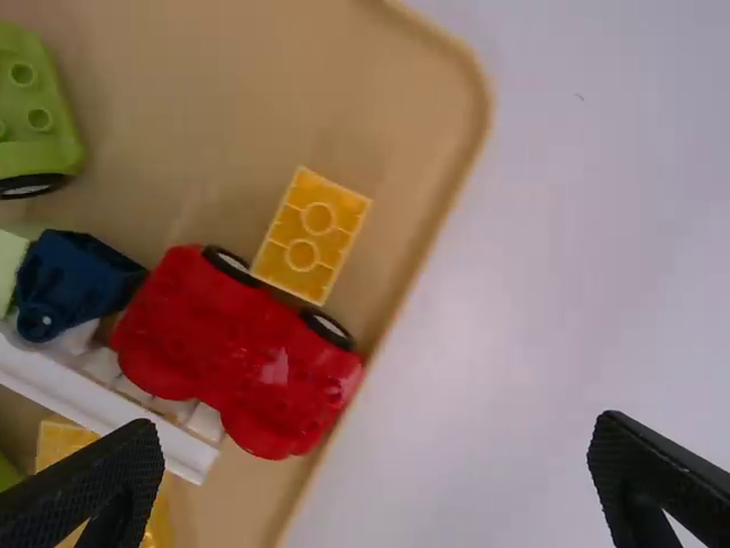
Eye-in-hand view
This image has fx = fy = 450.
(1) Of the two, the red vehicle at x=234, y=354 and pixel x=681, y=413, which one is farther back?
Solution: Pixel x=681, y=413.
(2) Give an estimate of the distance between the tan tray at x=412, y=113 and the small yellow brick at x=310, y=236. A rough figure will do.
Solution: 3 inches.
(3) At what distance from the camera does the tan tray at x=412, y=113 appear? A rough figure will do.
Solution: 8 inches.
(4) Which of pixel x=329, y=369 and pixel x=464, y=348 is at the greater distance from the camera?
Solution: Pixel x=464, y=348.
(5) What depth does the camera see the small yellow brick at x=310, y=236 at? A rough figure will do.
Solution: 7 inches.
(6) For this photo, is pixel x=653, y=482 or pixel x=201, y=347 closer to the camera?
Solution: Pixel x=653, y=482.
